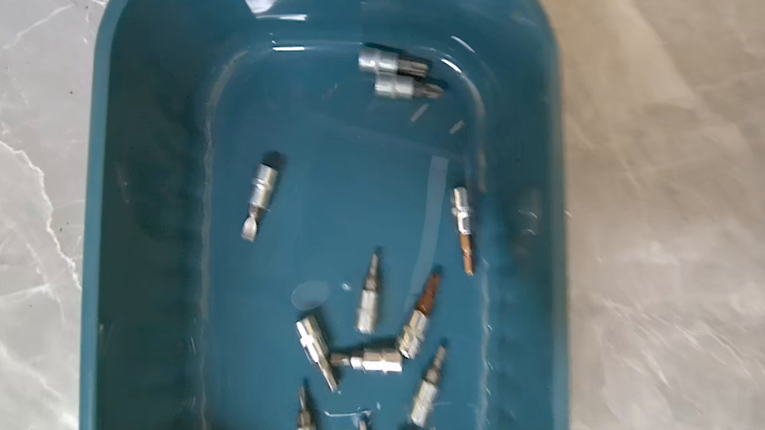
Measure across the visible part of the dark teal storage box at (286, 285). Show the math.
True size ≈ 17.0 cm
Edge pixels: (83, 283), (565, 290)
Apparent size = √((565 − 83)² + (290 − 283)²) = 482 px
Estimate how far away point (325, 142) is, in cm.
22.3
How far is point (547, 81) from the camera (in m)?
0.171
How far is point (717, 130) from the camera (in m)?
0.244
